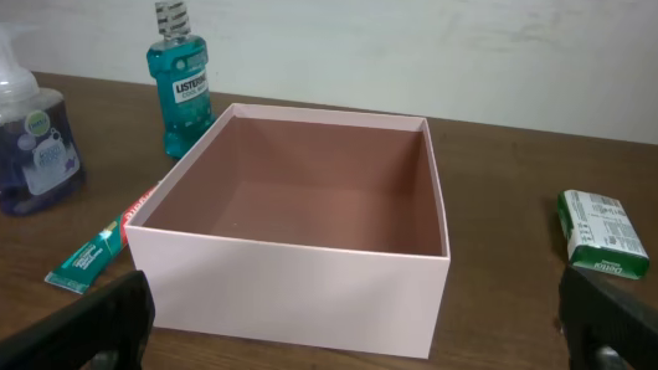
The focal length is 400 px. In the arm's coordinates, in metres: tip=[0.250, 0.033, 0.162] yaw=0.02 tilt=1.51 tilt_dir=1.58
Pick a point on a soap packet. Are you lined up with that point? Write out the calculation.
Soap packet: at (601, 231)
Where the gripper would land, going straight down: below the picture
Offset right in the picture ≈ 0.229 m
Offset up in the picture ≈ 0.205 m
Picture right, in the arm's axes = (cos(yaw), sin(yaw)) = (cos(0.02), sin(0.02)) = (1.000, 0.020)
Picture up, in the arm's axes = (-sin(yaw), cos(yaw)) = (-0.020, 1.000)
Move = offset right × picture right + offset up × picture up = 0.229 × (1.000, 0.020) + 0.205 × (-0.020, 1.000) = (0.225, 0.210) m
Goal = tip + move = (0.250, 0.033) + (0.225, 0.210) = (0.475, 0.243) m
Distance to move = √(0.225² + 0.210²) = 0.308 m
Lined up (within 0.02 m)? 0.308 ≥ 0.02, so no
